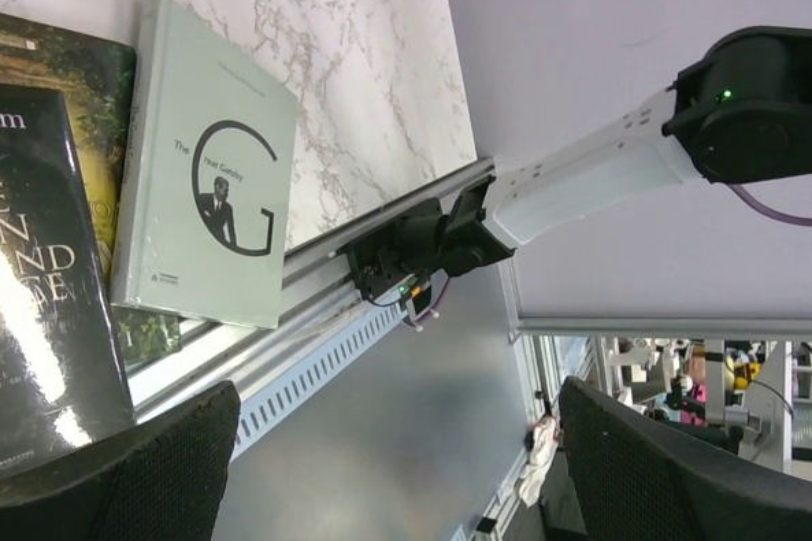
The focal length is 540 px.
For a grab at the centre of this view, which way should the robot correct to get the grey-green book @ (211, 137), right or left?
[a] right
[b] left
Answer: b
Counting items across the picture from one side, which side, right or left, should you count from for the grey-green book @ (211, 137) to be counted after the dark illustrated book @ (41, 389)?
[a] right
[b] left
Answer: b
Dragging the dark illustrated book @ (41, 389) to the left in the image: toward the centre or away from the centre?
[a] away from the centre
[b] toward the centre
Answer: a
